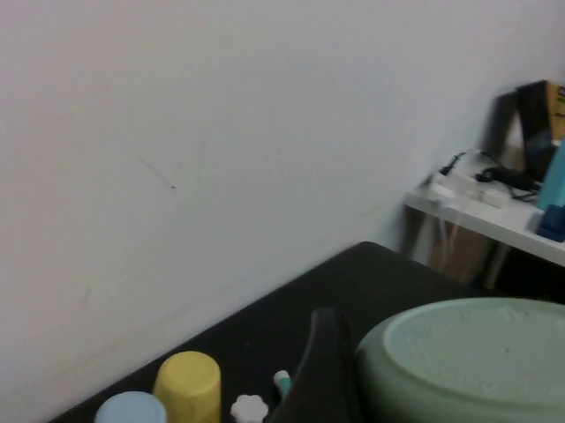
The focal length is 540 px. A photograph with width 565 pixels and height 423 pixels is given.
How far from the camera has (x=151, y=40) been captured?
511 mm

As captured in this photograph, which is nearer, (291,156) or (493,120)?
(291,156)

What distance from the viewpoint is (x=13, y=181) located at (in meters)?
0.468

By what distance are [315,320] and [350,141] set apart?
2.407 feet

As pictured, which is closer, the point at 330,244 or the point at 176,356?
the point at 176,356

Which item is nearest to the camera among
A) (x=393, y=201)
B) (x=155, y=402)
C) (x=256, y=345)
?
(x=155, y=402)

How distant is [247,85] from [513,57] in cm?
74.3

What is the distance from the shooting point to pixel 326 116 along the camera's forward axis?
2.478ft

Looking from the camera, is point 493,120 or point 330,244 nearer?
point 330,244

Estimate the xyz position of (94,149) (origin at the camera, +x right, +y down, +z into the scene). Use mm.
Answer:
(-180, -64, 513)

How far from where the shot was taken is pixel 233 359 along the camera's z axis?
0.687 meters

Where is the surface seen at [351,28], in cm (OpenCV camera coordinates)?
(8.9, -25.1, 71.7)

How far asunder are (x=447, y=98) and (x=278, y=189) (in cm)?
43.6

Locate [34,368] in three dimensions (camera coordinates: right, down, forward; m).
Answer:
(-0.260, 0.159, 0.564)

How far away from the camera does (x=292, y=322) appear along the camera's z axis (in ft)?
2.550

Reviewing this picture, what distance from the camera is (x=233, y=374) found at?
0.662 meters

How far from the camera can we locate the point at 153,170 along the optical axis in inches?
22.60

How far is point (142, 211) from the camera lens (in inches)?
23.04

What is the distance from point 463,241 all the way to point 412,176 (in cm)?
44.0

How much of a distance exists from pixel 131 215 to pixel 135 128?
0.097m

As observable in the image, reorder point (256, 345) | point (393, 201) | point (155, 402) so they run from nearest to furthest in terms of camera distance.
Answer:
1. point (155, 402)
2. point (256, 345)
3. point (393, 201)

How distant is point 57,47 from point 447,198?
777 mm

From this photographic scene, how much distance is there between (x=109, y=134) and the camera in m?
0.518
